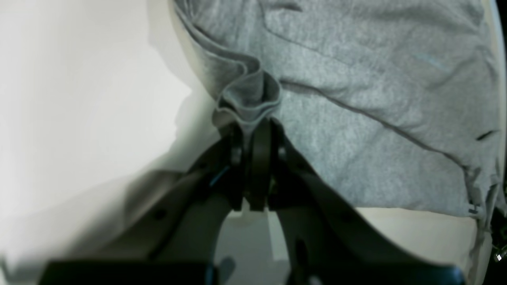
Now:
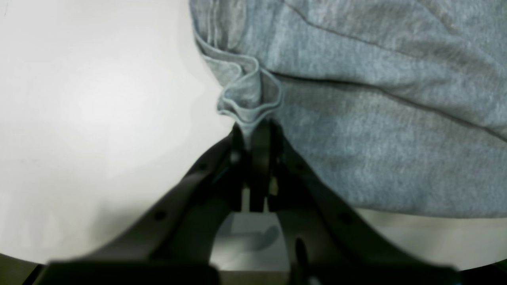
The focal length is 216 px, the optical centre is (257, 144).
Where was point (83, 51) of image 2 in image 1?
out of view
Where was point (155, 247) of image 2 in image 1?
on the gripper
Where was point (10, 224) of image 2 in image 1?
out of view
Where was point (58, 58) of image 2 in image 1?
out of view
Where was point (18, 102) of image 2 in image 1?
out of view
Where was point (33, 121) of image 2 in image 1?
out of view
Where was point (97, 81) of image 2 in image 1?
out of view
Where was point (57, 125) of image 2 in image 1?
out of view
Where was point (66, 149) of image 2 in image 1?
out of view
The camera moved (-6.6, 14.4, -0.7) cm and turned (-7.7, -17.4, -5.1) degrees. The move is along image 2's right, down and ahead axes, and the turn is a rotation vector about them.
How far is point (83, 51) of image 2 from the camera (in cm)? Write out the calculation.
In image 1: out of view, so can't triangulate
Depth by eye ≈ 10.7 cm
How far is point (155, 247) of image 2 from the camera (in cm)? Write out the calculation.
In image 1: it moves with the camera, so can't triangulate
Depth by eye ≈ 5.3 cm
